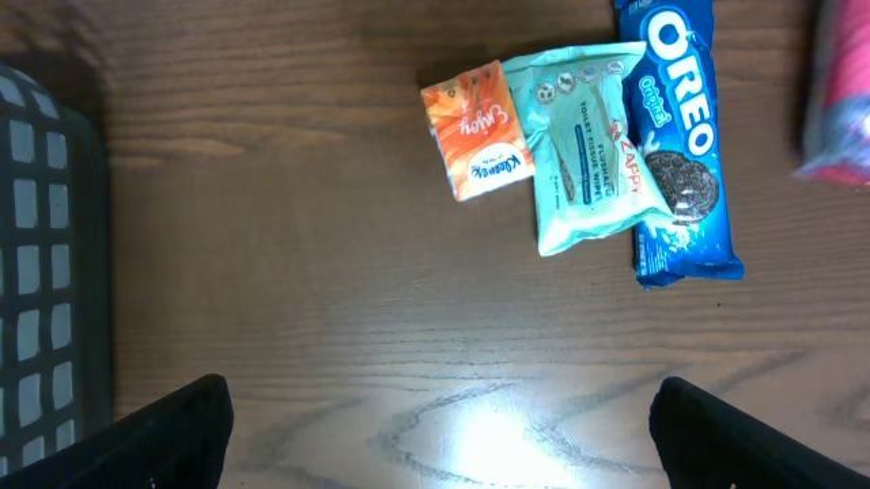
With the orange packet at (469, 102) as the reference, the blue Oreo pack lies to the right in the picture.
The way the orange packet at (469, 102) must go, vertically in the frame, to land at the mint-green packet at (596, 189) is down.
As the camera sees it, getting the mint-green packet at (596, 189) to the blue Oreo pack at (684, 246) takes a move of 5.7 cm right, 3.3 cm down and 0.8 cm forward.
